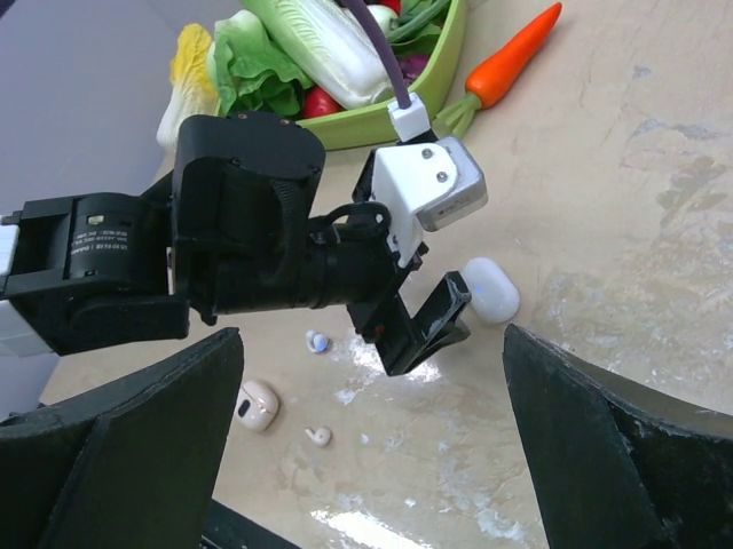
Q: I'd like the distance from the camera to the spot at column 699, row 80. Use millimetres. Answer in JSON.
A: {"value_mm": 413}
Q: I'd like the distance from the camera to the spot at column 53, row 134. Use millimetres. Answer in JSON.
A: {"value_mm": 713}
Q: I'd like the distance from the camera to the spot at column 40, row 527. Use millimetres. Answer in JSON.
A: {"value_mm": 63}
